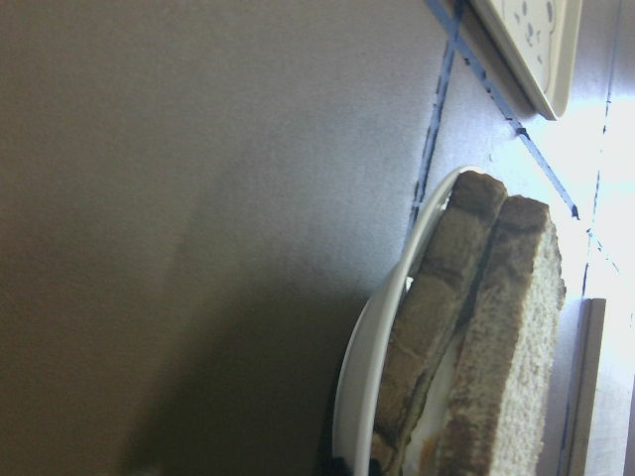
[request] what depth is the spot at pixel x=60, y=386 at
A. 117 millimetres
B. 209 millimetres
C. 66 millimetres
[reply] A.
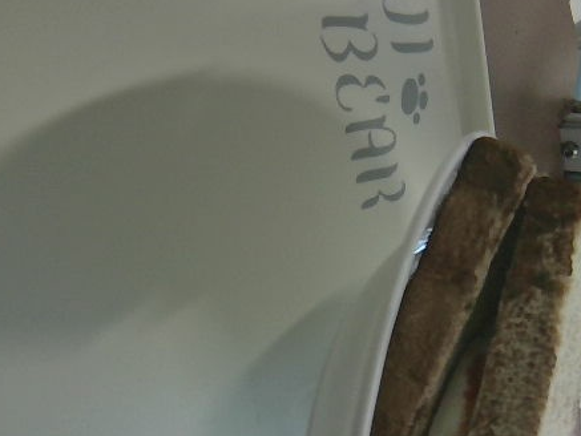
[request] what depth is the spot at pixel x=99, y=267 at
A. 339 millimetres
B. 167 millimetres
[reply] B.
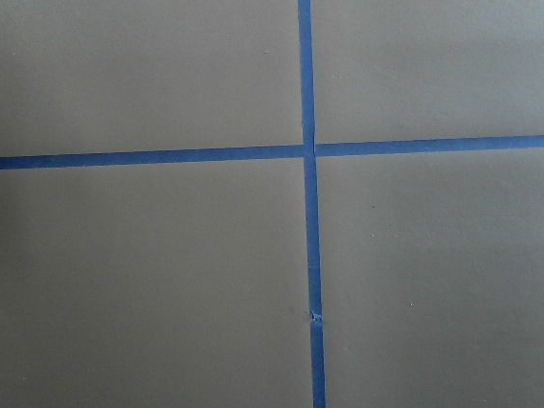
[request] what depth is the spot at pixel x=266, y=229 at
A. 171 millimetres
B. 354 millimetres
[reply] B.
